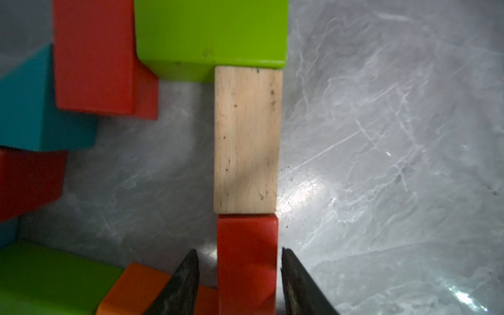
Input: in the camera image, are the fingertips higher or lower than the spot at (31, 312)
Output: Higher.
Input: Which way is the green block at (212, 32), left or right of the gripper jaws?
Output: Left.
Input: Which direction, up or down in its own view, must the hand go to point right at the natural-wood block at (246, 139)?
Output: Up.
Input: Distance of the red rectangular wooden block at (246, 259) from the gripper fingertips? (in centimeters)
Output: Approximately 1.5 cm.
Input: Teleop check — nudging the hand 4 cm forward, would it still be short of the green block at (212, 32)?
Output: No.
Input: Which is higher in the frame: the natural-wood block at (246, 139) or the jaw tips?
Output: The natural-wood block at (246, 139).
